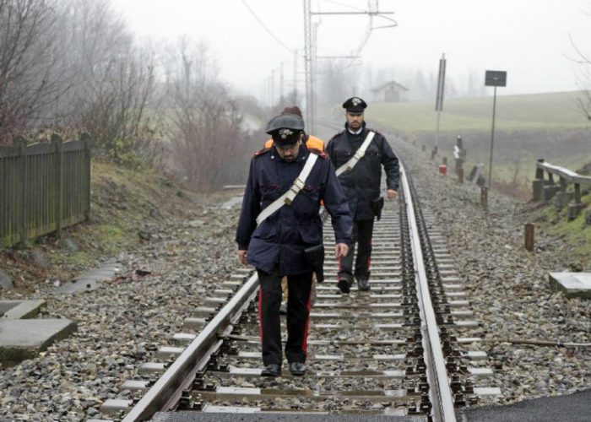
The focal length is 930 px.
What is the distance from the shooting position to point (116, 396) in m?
6.39

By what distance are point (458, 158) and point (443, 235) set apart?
1902 cm

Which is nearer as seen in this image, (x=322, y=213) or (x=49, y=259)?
(x=49, y=259)

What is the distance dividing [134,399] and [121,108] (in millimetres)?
16656

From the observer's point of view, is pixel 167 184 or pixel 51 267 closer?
pixel 51 267

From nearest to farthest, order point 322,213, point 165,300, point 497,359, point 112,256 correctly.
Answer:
point 497,359
point 165,300
point 112,256
point 322,213

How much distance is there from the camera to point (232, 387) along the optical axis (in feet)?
21.4

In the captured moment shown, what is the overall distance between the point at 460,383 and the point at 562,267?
713 cm

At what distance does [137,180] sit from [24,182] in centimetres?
787

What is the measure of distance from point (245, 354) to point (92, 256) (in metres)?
6.79

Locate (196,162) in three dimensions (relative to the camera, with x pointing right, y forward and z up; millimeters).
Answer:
(-3406, 32000, 1667)

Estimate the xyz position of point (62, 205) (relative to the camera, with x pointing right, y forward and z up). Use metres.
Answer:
(-3.56, 14.20, 0.08)

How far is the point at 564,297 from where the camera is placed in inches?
391

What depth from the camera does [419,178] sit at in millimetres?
30094

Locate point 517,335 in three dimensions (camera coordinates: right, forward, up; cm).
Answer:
(201, 842, -113)

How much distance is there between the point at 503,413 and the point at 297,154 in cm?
235

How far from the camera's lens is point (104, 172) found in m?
19.4

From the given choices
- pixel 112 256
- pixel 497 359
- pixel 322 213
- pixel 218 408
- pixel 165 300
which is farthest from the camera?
pixel 322 213

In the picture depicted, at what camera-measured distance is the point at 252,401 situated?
20.7 feet

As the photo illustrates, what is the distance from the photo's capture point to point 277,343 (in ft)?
23.0

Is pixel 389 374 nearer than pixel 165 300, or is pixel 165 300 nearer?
pixel 389 374

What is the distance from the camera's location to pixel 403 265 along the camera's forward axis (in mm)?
12148

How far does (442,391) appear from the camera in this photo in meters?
6.07
